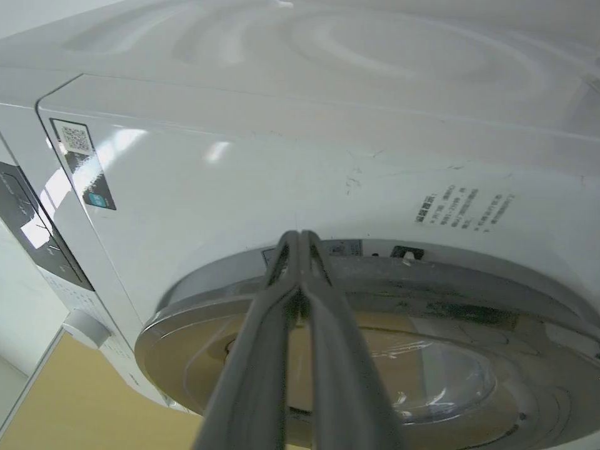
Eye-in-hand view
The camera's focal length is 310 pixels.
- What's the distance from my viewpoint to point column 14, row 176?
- Maybe 21.0 cm.
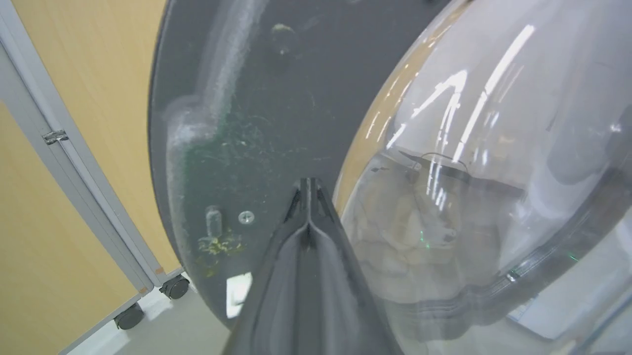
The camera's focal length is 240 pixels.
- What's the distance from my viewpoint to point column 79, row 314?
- Maybe 49.1 cm.
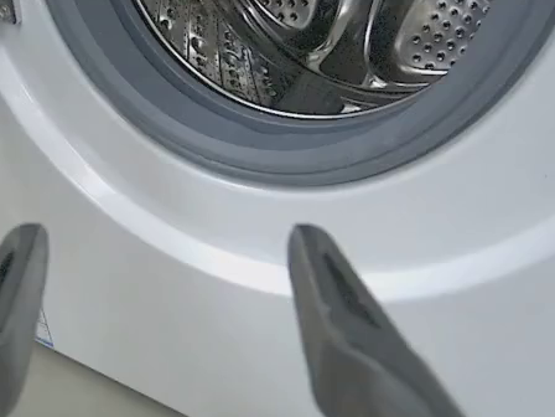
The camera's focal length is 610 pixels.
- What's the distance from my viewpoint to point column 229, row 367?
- Maybe 52.6 cm.
